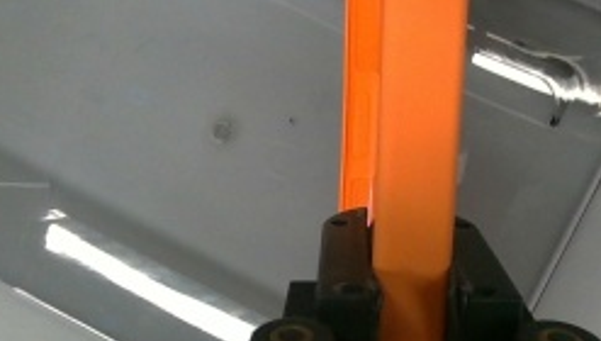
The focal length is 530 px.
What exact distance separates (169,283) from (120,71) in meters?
0.07

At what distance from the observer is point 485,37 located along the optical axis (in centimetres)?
16.1

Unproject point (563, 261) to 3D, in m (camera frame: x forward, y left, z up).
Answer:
(0.156, -0.081, -0.028)

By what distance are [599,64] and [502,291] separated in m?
0.12

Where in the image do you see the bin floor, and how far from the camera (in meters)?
(132, 127), 0.184 meters

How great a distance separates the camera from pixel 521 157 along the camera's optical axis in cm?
15.9

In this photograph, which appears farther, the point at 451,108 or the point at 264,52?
the point at 264,52

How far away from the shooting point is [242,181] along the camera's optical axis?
17.6 centimetres

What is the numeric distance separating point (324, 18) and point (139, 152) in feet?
0.25

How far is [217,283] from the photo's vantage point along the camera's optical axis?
0.18 metres

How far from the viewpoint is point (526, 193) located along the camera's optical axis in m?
0.16

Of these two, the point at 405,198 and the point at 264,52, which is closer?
the point at 405,198

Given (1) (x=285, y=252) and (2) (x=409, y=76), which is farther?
(1) (x=285, y=252)

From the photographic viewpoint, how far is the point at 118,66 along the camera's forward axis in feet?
0.61

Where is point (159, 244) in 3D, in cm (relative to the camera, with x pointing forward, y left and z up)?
(18.2, 4.7, -2.5)

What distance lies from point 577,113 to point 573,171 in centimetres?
1.8

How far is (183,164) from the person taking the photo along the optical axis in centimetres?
18.0

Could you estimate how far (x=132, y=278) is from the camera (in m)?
0.18
